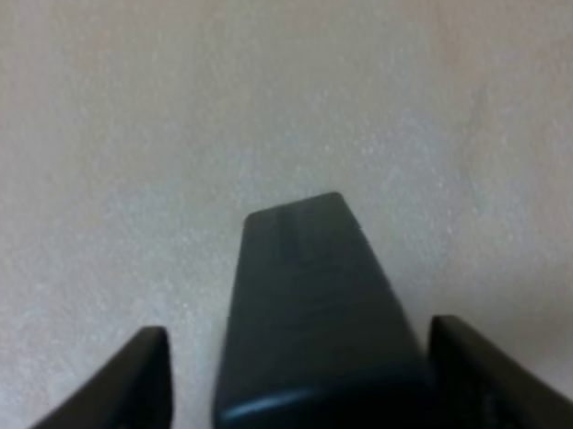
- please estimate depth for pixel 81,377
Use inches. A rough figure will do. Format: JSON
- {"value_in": 7}
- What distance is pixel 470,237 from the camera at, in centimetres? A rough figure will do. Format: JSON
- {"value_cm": 19}
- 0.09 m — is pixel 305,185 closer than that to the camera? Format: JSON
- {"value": false}
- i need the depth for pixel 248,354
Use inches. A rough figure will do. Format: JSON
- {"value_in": 3}
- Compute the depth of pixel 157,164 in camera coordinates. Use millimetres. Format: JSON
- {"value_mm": 172}
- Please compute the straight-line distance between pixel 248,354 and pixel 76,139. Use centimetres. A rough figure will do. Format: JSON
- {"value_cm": 11}
